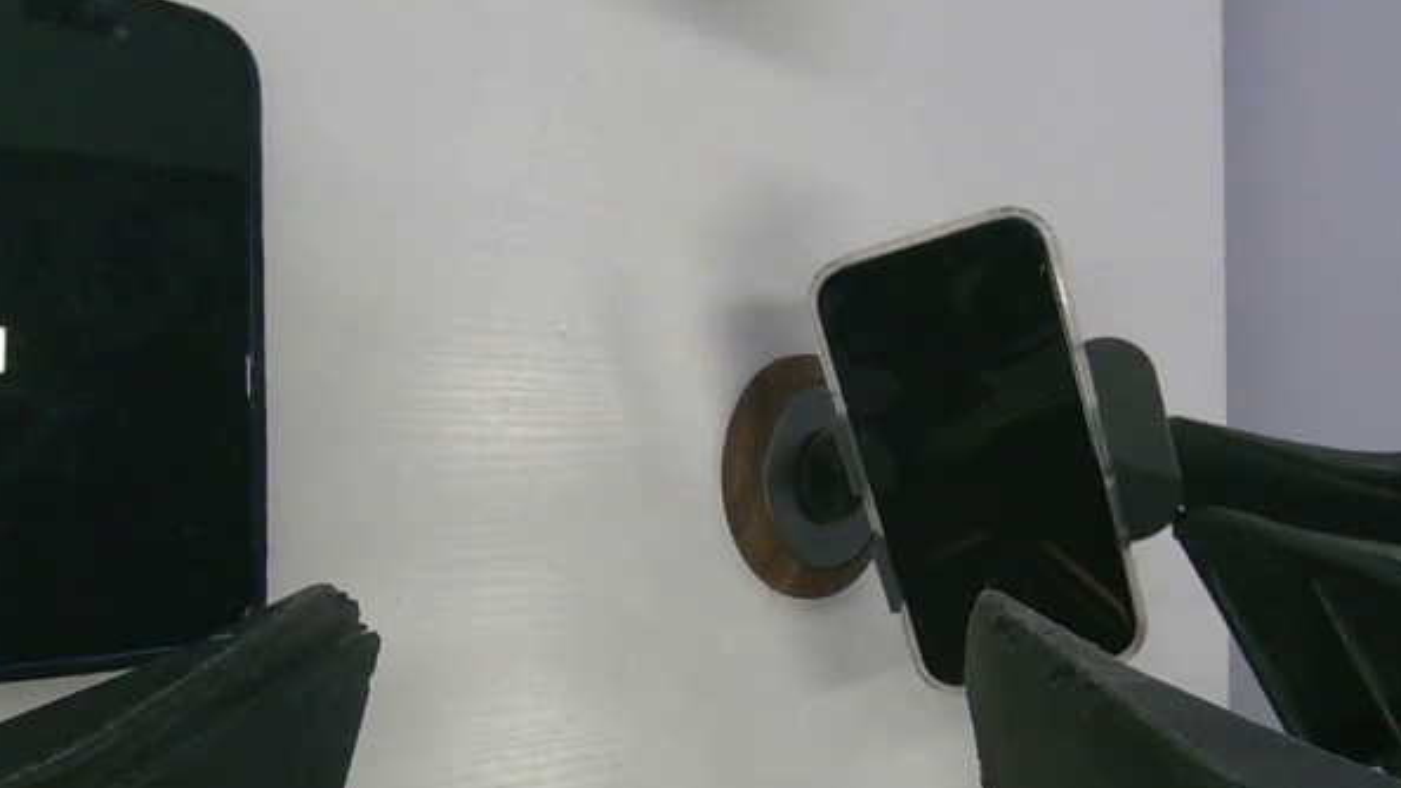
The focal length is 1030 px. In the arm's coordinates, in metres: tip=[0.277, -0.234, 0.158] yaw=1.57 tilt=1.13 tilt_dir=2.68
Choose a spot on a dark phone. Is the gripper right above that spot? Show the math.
Dark phone: at (60, 307)
Spot straight below the gripper: (276, 584)
Offset right in the image ~ -0.053 m
Offset up in the image ~ 0.060 m
Image right, in the arm's axes = (cos(yaw), sin(yaw)) = (cos(1.57), sin(1.57)) = (0.001, 1.000)
Image up, in the arm's axes = (-sin(yaw), cos(yaw)) = (-1.000, 0.001)
Move = offset right * image right + offset up * image up = -0.053 * (0.001, 1.000) + 0.060 * (-1.000, 0.001) = (-0.060, -0.053) m
Target = tip + move = (0.277, -0.234) + (-0.060, -0.053) = (0.217, -0.287) m
Distance to move = sqrt((-0.060)**2 + (-0.053)**2) = 0.080 m
Lined up (within 0.02 m)? 0.080 >= 0.02, so no
